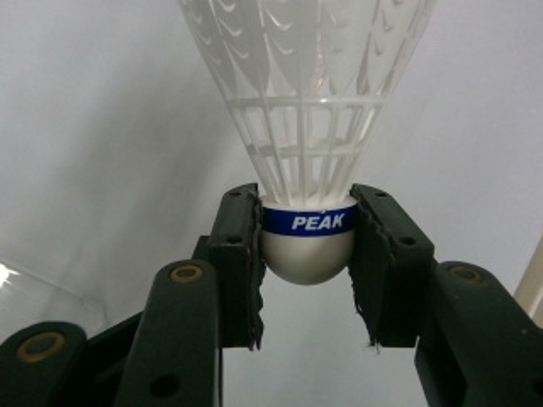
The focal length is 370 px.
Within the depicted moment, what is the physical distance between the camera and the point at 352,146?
7.3 centimetres

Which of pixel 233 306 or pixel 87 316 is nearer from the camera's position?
pixel 233 306

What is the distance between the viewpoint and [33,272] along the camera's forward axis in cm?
17.2

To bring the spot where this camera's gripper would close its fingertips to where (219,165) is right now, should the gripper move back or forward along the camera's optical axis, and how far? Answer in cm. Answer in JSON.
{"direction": "forward", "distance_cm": 7.0}

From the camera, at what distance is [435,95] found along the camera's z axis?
19.8 centimetres

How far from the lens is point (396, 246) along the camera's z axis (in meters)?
0.070

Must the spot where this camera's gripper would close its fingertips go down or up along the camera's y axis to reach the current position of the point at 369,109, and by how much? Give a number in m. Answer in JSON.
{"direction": "up", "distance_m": 0.025}

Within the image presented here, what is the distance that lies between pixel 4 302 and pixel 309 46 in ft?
0.609

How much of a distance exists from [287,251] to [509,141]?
7.35 inches

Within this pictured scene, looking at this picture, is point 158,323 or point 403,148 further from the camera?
point 403,148

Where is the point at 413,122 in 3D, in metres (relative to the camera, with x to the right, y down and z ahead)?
(0.076, -0.043, 0.197)

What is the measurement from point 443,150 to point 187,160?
0.137 metres

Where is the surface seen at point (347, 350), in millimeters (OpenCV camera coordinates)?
(40, 78, 196)

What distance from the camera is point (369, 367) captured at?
0.198 metres

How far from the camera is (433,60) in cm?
19.8

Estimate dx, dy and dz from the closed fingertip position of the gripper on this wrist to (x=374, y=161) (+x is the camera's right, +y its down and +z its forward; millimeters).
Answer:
(45, -30, 81)

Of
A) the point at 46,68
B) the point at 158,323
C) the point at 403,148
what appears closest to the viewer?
the point at 158,323

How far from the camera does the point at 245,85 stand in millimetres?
66

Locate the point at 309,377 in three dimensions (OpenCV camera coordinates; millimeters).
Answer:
(20, 92, 194)

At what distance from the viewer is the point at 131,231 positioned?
0.178 metres

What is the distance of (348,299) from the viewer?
19.5 centimetres

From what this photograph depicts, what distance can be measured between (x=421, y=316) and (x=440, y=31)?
18.0cm

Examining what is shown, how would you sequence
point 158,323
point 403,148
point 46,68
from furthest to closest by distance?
point 403,148 → point 46,68 → point 158,323

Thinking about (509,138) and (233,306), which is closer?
(233,306)

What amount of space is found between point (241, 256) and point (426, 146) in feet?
0.531

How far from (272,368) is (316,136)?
156mm

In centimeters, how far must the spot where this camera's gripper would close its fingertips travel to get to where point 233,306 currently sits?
4.5
